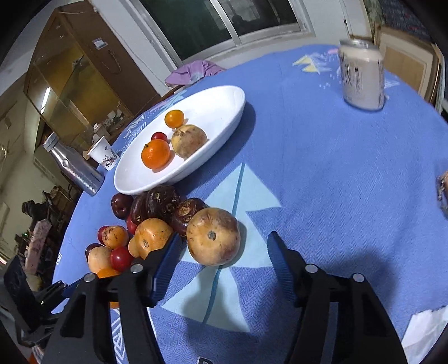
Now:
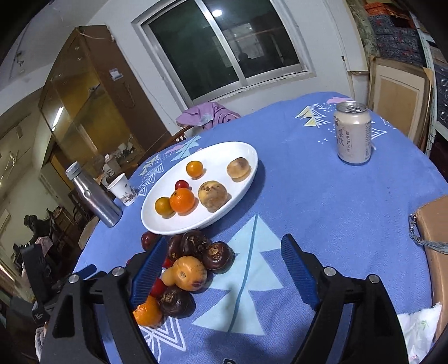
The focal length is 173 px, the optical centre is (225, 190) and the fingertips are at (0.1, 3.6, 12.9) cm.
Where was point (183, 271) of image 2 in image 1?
[146, 238]
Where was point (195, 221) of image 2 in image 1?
[165, 173]
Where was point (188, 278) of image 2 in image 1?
[151, 248]
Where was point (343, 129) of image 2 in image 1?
[351, 65]
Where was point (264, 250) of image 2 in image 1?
[252, 209]
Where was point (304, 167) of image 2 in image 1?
[303, 110]
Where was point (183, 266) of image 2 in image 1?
[145, 232]
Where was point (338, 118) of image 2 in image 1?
[344, 52]
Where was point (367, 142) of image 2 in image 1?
[380, 86]
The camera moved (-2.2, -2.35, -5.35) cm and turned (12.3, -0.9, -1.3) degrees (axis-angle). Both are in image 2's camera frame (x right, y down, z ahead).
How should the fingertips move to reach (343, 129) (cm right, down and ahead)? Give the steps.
Match in image 1: (351, 65)
Lens distortion: too large to triangulate
Depth ≈ 19.6 cm
Right of the camera ≈ 17.3 cm
Down from the camera ≈ -8.9 cm
From the fingertips = (right, down, depth) - fingertips = (17.3, -8.9, 19.6) - (0.1, 3.6, 12.9) = (17.2, -12.5, 6.7) cm
Between the fingers? no
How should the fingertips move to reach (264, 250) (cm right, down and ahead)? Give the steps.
Match in image 1: (252, 209)
Lens distortion: small
Corrected for the turn = (252, 209) rotated by (-12.3, 0.9, 1.3) degrees = (255, 249)
Disparity in x = 255 - 264 = -9 px, too small to triangulate
Depth ≈ 19.7 cm
Right of the camera ≈ 4.8 cm
Down from the camera ≈ 7.2 cm
From the fingertips = (right, down, depth) - fingertips = (4.8, 7.2, 19.7) - (0.1, 3.6, 12.9) = (4.7, 3.6, 6.8) cm
Between the fingers? no
